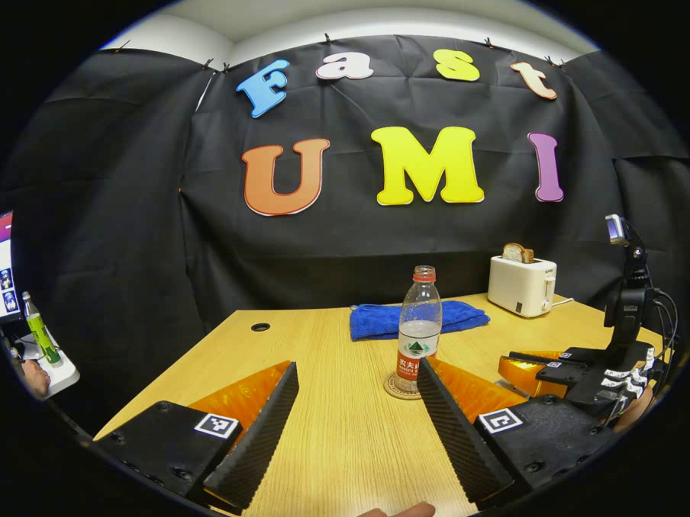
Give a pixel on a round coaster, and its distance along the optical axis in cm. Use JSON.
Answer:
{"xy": [397, 391], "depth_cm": 30.9}

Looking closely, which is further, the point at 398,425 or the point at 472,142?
the point at 472,142

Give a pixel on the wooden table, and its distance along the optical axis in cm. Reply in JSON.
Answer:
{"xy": [346, 442], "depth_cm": 21.4}

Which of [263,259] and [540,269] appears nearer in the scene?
[540,269]

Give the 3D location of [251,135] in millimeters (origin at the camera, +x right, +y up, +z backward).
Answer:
(-320, 471, -682)

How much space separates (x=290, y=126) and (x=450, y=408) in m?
0.846

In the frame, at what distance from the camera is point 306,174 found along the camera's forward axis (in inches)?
26.57

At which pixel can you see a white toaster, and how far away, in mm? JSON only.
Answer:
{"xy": [522, 286], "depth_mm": 510}

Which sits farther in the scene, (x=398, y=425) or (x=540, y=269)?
(x=540, y=269)

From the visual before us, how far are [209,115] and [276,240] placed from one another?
640mm

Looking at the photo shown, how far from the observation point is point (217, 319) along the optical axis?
2.476 ft

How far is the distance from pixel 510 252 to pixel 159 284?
3.534 ft

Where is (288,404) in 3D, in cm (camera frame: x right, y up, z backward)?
(-3.3, -9.1, -11.0)

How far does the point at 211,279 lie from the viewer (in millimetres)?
737

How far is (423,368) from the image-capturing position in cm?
12.8

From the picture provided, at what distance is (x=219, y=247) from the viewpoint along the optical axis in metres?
0.721

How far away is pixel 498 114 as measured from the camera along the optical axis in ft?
1.972

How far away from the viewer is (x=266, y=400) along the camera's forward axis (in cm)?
9.3

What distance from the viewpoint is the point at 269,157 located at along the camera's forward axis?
0.681 m

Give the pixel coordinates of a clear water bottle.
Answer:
[418, 328]

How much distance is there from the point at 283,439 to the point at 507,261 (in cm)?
69.5
